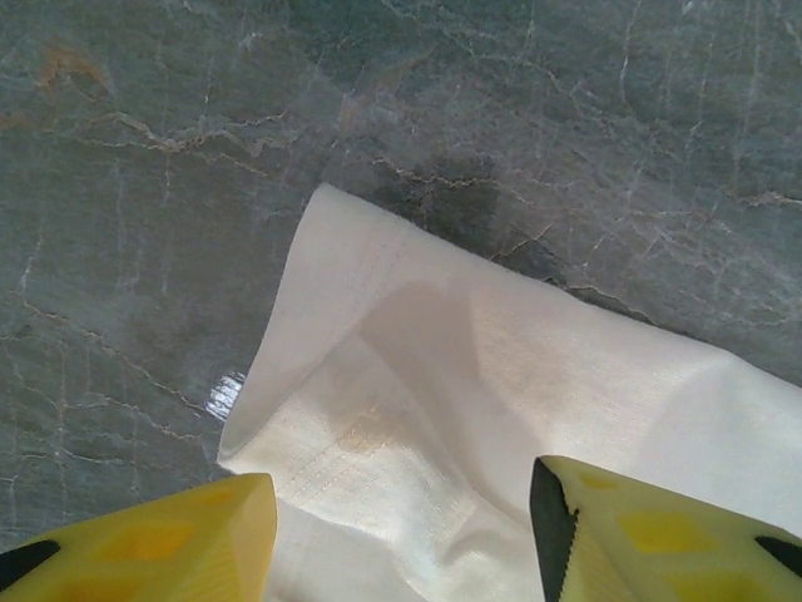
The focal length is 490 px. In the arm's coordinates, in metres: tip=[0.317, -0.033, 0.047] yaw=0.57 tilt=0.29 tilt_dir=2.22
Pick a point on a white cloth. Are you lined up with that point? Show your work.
White cloth: at (416, 370)
Where the gripper would land: (403, 453)
Gap right in the image ≈ 0.004 m
Gap up in the image ≈ 0.017 m
Image right, in the arm's axes = (cos(yaw), sin(yaw)) = (cos(0.57), sin(0.57)) = (0.842, 0.540)
Image up, in the arm's axes = (-sin(yaw), cos(yaw)) = (-0.540, 0.842)
Move = gap right · image right + gap up · image up = 0.004 · (0.842, 0.540) + 0.017 · (-0.540, 0.842) = (-0.006, 0.016) m
New position = tip + move = (0.317, -0.033) + (-0.006, 0.016) = (0.311, -0.017) m
Distance to move = √((-0.006)² + 0.016²) = 0.017 m
Lined up (within 0.02 m)? 0.017 < 0.02, so yes
